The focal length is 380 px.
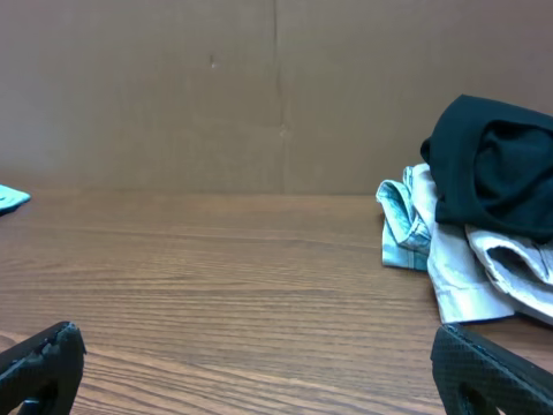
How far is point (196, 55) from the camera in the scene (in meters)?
0.561

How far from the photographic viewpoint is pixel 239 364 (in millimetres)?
322

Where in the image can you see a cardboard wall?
[236,93]

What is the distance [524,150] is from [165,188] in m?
0.559

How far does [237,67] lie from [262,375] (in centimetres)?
43.3

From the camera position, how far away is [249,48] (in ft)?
1.782

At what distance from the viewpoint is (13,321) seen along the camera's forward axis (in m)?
0.384

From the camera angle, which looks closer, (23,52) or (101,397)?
(101,397)

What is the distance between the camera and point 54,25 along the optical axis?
575mm

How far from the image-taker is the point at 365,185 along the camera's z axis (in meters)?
0.619

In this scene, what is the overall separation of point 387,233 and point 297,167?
0.219 m

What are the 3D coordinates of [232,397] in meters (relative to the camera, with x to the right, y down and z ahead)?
(-0.035, 0.150, 0.294)

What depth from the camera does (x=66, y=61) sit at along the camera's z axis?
60.3cm

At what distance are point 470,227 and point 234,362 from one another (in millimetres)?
240

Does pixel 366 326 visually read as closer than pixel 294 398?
No

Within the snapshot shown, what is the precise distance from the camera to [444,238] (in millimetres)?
364

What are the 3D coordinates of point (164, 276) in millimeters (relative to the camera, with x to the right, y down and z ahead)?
(-136, 83, 447)
